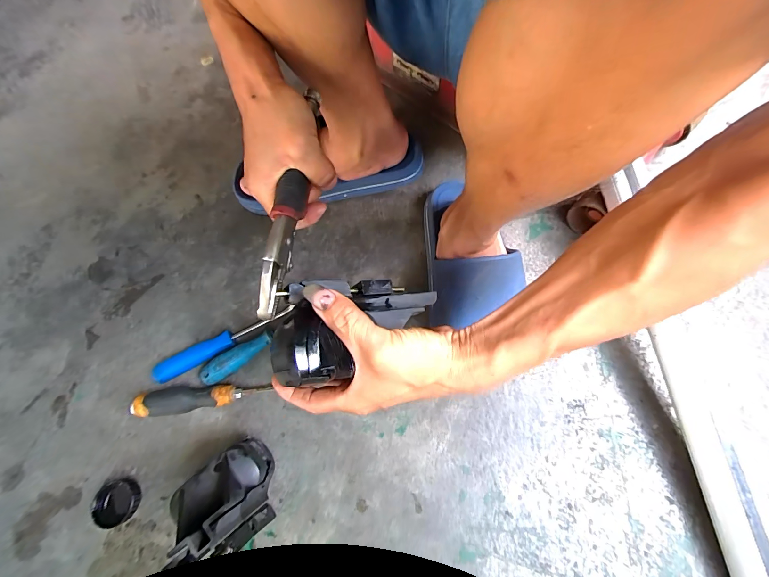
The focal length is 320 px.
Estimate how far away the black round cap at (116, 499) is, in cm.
35.8
